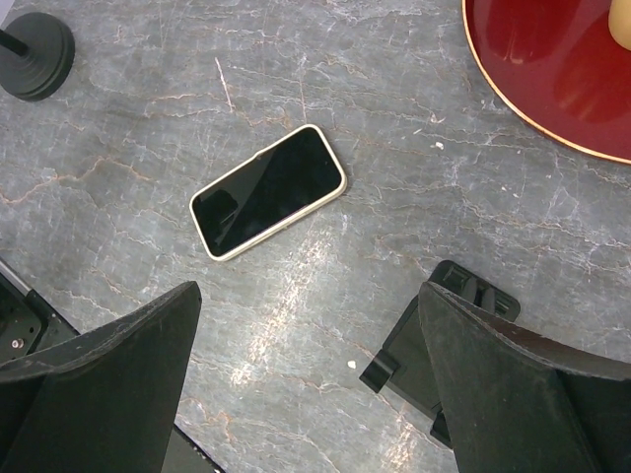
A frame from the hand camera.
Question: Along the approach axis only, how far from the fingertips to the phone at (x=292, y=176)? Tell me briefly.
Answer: 193 mm.

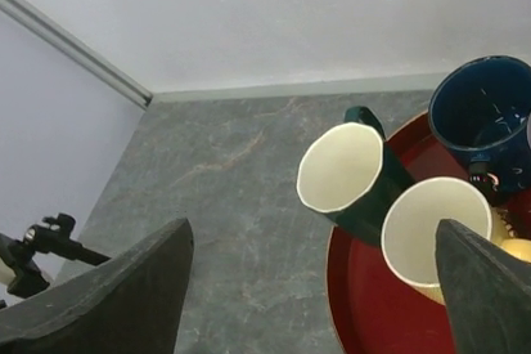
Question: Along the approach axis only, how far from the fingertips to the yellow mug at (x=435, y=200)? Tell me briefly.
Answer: 131 mm.

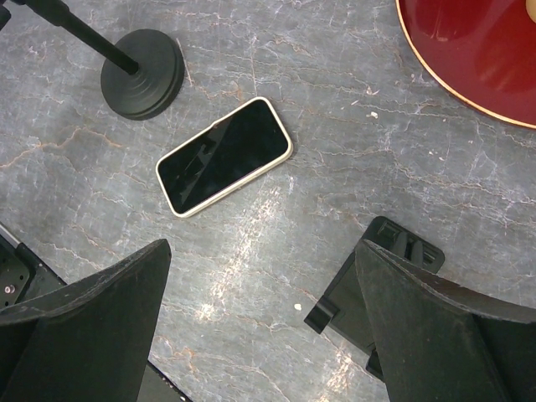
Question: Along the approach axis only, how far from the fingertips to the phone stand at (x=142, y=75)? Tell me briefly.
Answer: 282 mm.

